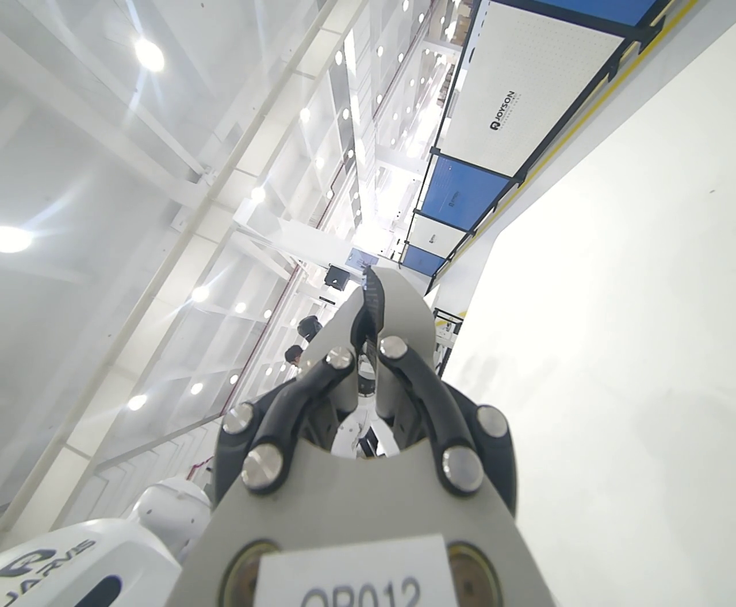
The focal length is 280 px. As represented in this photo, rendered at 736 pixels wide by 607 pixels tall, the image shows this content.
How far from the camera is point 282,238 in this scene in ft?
18.699

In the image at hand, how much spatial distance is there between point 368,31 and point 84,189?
7204 millimetres

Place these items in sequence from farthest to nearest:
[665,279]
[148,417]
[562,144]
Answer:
[148,417] > [562,144] > [665,279]

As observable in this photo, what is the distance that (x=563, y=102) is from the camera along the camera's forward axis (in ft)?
6.951

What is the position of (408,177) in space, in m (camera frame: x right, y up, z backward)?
(1.027, 3.139, -7.241)

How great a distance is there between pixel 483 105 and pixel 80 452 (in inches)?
319.85

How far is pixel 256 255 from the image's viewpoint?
253.82 inches

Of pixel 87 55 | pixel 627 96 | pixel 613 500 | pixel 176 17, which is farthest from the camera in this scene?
pixel 176 17

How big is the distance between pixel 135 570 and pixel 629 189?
0.734 metres

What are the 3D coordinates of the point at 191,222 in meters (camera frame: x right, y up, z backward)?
(-3.670, 1.361, -5.203)

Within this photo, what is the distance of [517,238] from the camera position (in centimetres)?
62.5

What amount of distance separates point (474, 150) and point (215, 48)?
217.78 inches

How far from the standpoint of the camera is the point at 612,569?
0.575 ft

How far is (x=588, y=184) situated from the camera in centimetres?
41.8

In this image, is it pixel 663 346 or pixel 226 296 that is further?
pixel 226 296

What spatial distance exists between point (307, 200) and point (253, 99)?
259.1 cm

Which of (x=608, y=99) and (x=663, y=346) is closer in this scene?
(x=663, y=346)

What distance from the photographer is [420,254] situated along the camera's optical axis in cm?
537.6

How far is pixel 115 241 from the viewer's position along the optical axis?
14.807 feet

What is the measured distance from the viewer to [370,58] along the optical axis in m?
6.935

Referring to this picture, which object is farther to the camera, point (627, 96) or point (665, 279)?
point (627, 96)

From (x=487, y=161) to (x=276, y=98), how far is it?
5444 mm

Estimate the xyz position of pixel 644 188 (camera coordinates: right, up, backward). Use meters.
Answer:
(0.312, 0.116, -0.299)
